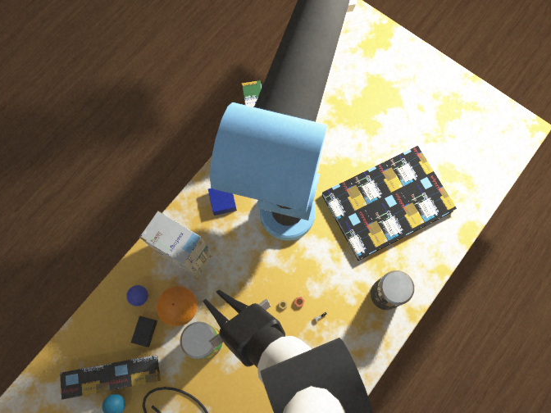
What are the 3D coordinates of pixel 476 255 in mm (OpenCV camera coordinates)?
(708, 171, 1839)

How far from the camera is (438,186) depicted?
3.784 feet

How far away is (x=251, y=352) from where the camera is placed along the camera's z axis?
0.64m

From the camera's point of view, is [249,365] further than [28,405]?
No

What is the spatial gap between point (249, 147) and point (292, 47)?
0.18 meters

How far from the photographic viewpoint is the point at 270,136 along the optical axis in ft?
1.65

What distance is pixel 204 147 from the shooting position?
195.8 centimetres

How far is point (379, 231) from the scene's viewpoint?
3.697ft

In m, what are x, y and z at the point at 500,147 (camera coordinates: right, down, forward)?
(0.519, -0.135, 1.203)

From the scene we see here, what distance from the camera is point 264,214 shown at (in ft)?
3.71

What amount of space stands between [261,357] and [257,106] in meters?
0.28

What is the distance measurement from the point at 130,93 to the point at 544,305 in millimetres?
1670

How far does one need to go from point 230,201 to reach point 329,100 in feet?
1.11

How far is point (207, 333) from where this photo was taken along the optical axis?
0.98 meters

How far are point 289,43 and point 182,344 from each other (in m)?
0.59

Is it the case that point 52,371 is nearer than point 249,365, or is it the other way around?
point 249,365

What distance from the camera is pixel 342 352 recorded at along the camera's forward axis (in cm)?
55.3

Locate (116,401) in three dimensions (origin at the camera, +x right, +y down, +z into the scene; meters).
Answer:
(-0.304, 0.374, 1.027)

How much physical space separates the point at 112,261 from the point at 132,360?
33.48 inches

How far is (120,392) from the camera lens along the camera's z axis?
1069mm

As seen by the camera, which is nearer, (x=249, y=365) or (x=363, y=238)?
(x=249, y=365)
